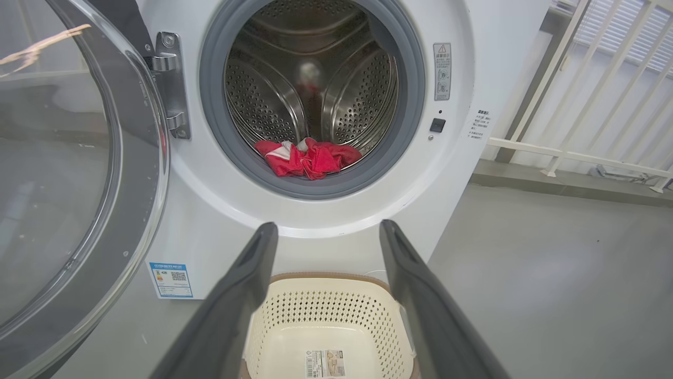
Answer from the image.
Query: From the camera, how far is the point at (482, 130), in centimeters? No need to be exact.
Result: 42 cm
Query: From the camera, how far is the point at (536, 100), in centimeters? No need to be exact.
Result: 132 cm
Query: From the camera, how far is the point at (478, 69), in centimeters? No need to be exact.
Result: 37 cm
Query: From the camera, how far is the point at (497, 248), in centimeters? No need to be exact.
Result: 93 cm
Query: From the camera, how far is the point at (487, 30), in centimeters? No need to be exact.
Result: 34 cm
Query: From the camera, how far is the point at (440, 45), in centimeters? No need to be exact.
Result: 36 cm
